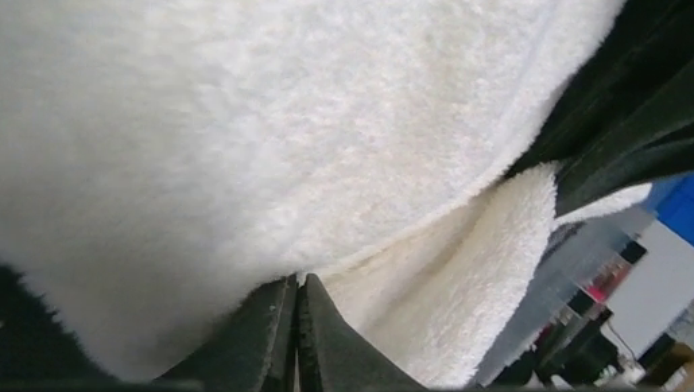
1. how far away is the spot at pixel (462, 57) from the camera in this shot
4.5 in.
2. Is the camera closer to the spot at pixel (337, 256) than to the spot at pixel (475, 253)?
Yes.
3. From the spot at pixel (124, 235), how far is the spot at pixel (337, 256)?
2.2 in.
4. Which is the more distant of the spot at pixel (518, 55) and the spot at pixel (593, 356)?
The spot at pixel (593, 356).
